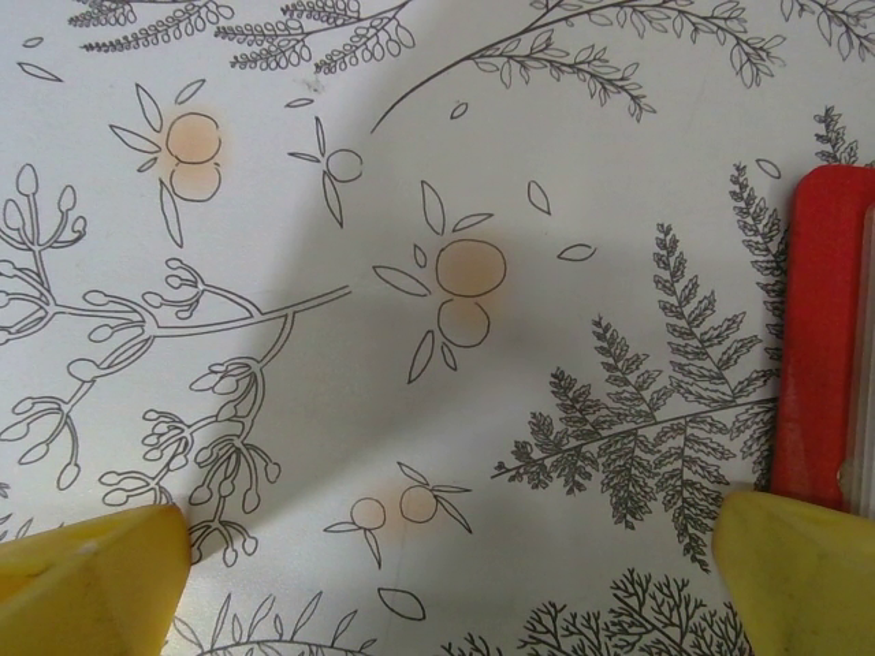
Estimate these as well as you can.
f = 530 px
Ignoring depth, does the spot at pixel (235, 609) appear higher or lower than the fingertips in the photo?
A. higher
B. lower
B. lower
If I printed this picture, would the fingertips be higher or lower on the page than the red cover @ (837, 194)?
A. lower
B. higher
A. lower
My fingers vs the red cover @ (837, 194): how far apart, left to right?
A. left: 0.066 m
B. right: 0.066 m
B. right: 0.066 m
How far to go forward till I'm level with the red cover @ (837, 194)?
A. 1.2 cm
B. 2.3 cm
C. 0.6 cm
B. 2.3 cm
